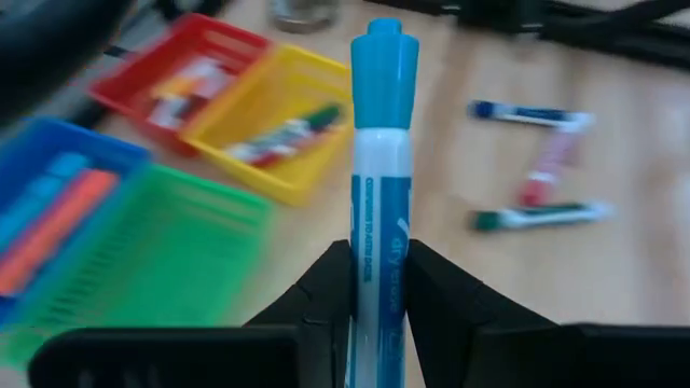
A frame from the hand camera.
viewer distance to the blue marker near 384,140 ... 3.4 inches
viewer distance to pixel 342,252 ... 3.7 inches
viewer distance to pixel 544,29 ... 18.1 inches
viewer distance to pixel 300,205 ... 12.6 inches
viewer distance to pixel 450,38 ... 18.5 inches
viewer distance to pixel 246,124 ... 13.9 inches
